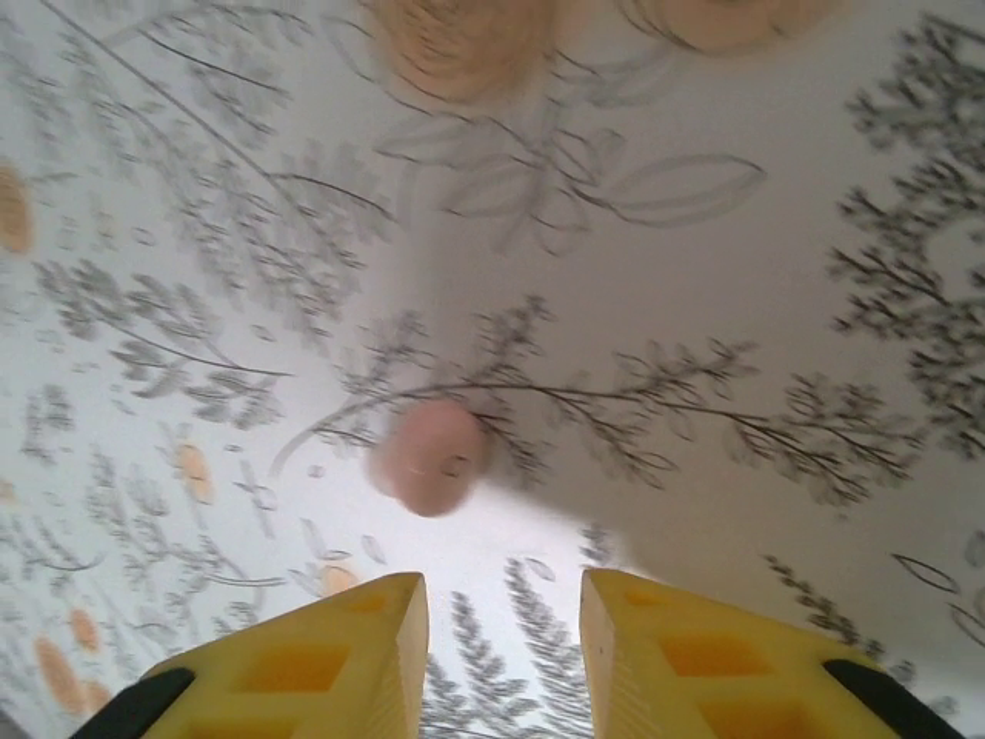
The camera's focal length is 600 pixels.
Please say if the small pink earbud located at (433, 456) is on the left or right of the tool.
Left.
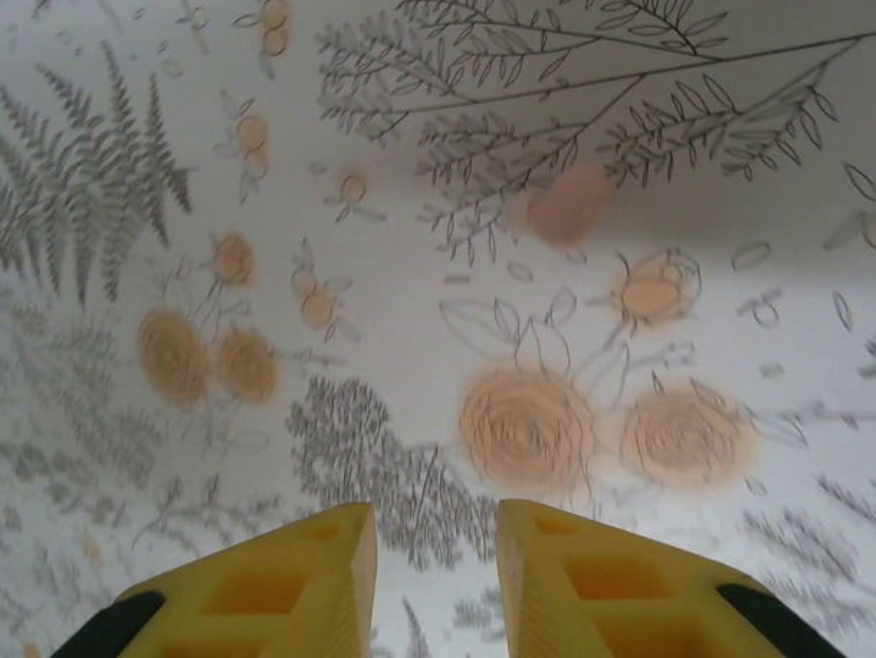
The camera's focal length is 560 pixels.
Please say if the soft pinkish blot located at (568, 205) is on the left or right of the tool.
Right.
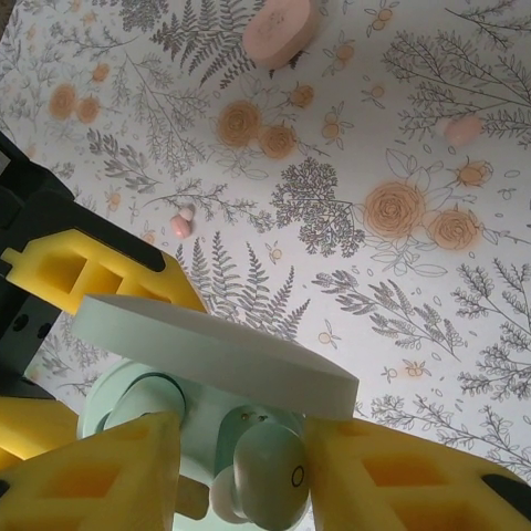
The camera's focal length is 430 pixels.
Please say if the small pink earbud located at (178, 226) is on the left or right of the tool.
Left.
